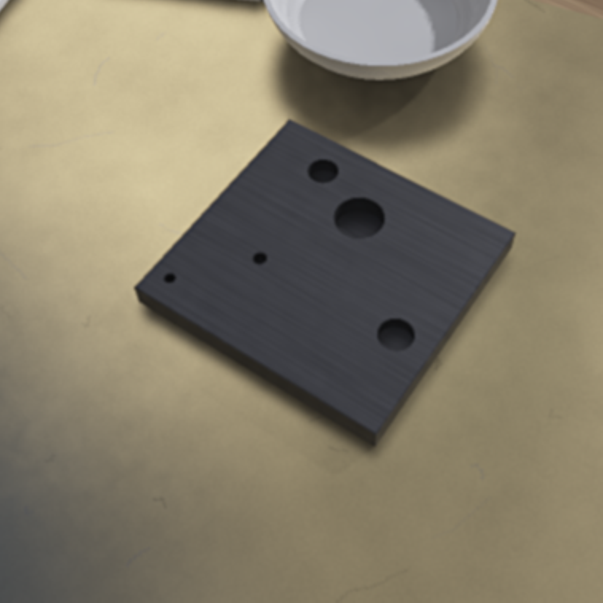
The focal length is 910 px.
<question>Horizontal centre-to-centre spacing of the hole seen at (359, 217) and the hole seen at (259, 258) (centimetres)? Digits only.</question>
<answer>3.5</answer>
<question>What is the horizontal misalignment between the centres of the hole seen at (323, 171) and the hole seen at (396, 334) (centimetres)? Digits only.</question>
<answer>6.7</answer>
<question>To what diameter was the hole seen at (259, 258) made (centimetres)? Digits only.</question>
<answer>0.5</answer>
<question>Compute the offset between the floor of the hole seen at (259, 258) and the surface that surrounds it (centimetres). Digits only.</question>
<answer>0.4</answer>
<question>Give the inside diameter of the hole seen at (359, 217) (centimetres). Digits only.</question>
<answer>1.7</answer>
